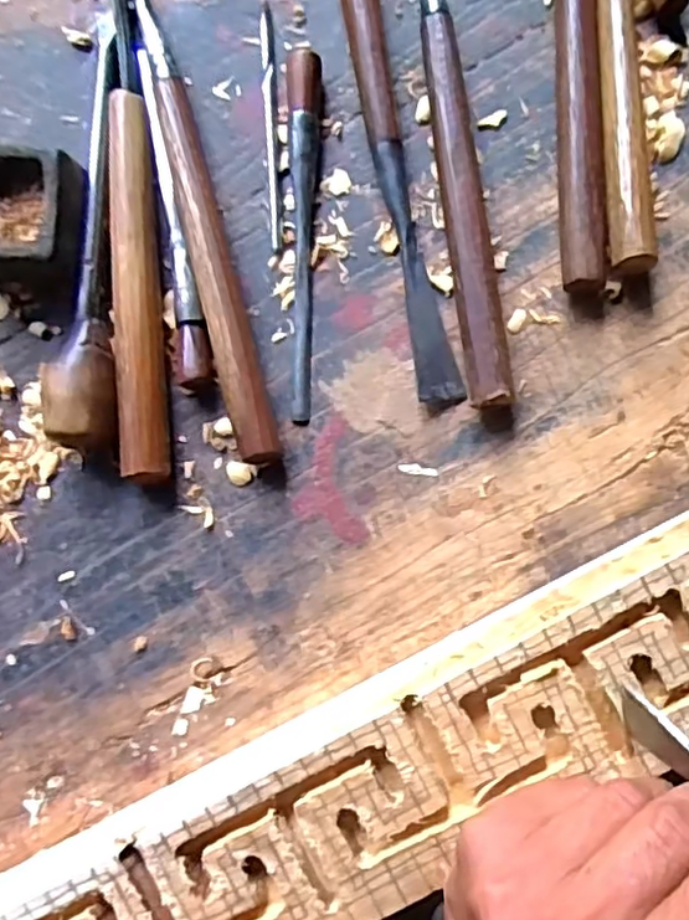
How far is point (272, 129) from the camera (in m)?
0.309
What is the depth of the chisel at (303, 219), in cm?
30.9
